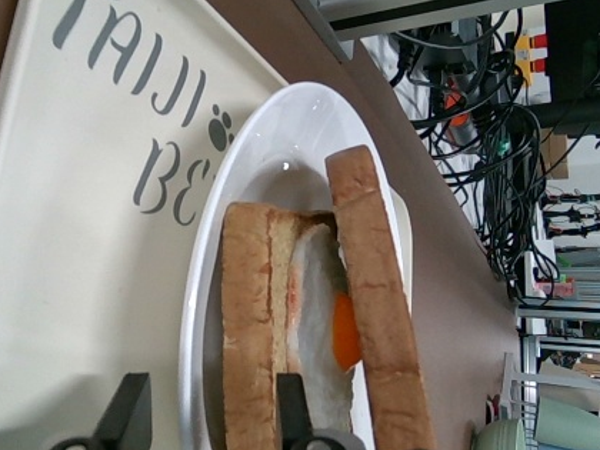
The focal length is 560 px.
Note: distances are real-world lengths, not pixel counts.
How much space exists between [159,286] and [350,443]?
0.291 ft

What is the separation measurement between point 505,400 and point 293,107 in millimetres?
939

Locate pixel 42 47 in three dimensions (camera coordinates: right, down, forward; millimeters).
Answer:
(-72, -49, 145)

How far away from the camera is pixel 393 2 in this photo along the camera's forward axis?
0.31 m

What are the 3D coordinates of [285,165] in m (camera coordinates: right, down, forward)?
(-0.007, -0.025, 0.227)

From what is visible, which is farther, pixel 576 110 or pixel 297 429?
pixel 576 110

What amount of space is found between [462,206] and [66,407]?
2.251ft

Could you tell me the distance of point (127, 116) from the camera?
176mm

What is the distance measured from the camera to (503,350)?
109.7 cm

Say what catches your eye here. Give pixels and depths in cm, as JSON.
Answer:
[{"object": "plate", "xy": [272, 139], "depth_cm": 21.0}]

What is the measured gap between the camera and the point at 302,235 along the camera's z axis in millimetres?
200

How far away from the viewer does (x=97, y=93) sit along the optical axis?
16.4 centimetres

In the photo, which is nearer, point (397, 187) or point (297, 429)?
point (297, 429)

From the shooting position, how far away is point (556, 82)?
0.91m

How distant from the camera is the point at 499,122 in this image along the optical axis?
29.49 inches

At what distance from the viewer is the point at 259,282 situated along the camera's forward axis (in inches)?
7.02

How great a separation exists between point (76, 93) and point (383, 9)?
211 millimetres

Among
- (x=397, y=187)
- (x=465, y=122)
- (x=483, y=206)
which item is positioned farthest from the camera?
(x=483, y=206)
